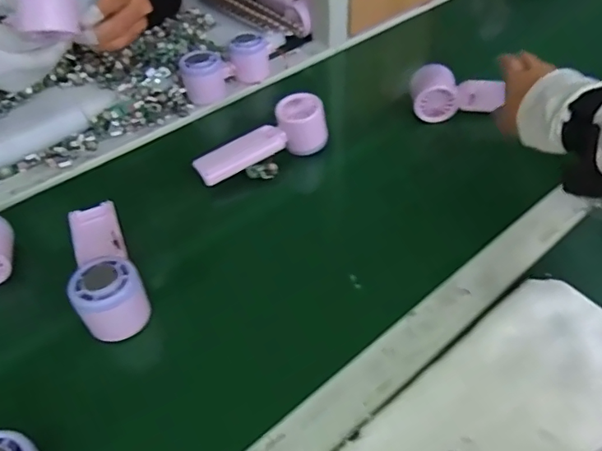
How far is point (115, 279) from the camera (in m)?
0.456
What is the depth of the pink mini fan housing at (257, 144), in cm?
59.6
